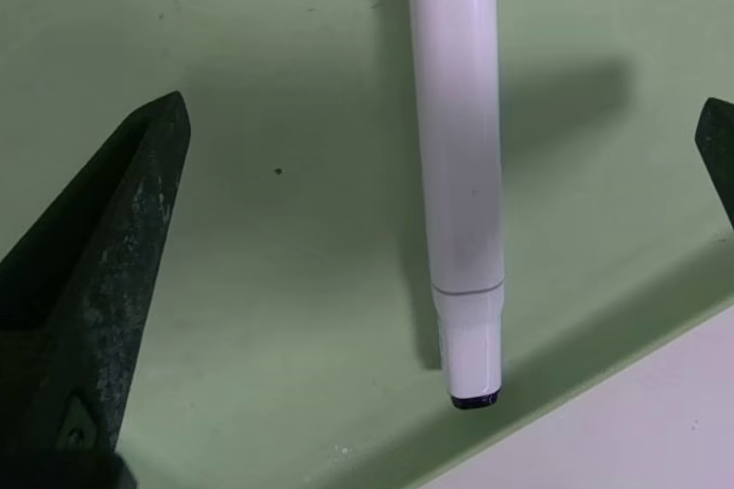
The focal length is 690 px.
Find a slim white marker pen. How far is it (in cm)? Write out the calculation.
Pixel: (449, 74)
Edge pixels: (415, 83), (497, 80)
Span in the image = √((497 − 415)² + (83 − 80)²) = 82 px
Physical span ≈ 1.6 cm
Distance = focal length × physical span ÷ span in the image = 690 × 1.6 ÷ 82 = 13.5 cm
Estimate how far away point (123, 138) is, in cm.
10.4
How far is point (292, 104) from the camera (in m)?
0.143
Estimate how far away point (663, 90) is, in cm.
14.5
